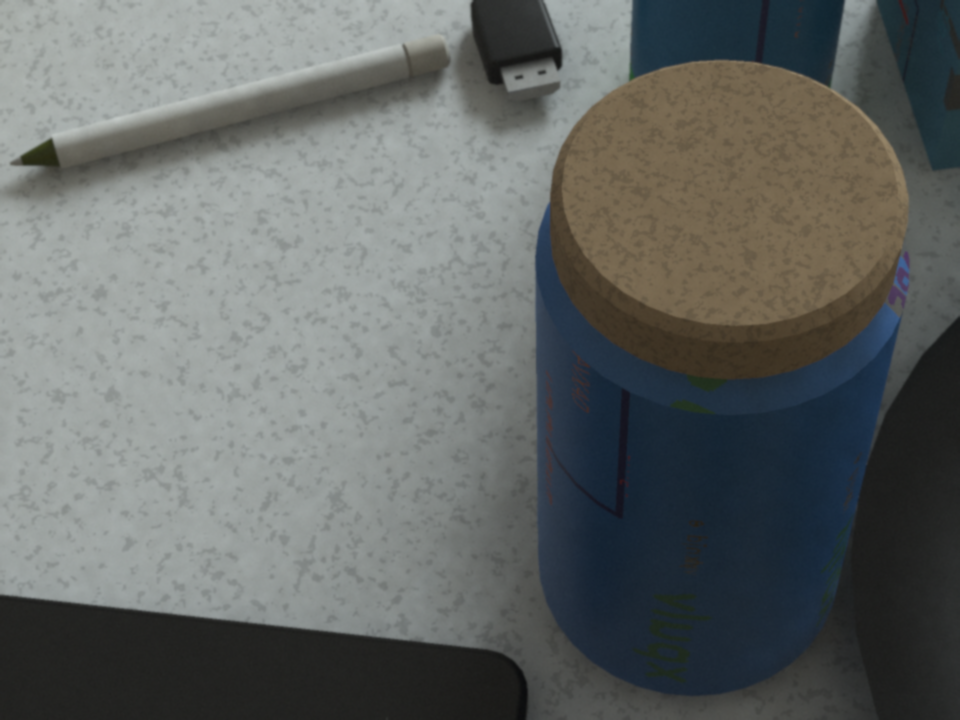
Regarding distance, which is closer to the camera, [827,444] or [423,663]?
[827,444]

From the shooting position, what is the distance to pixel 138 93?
564 mm

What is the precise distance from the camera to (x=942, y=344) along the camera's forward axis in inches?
19.37

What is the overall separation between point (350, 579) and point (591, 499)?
94mm

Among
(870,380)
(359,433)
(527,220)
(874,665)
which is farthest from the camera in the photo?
(527,220)

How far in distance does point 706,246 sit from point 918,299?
176 millimetres

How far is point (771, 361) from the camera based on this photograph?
0.356m

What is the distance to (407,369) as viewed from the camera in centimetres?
51.3

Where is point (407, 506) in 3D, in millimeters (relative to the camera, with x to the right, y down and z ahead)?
(-17, 34, 492)

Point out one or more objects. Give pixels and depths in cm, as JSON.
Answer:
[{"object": "jar", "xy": [710, 367], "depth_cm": 35.7}]

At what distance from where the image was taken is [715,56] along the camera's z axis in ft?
1.670

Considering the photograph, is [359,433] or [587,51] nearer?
[359,433]

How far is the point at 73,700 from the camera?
0.458 m

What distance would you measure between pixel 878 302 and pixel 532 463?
150 millimetres

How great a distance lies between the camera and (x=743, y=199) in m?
0.364

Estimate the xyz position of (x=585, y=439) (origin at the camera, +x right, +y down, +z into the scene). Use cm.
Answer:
(1.9, 1.5, 39.1)

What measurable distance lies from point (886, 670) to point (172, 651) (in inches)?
6.01

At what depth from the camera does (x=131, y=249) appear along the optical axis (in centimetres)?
53.5
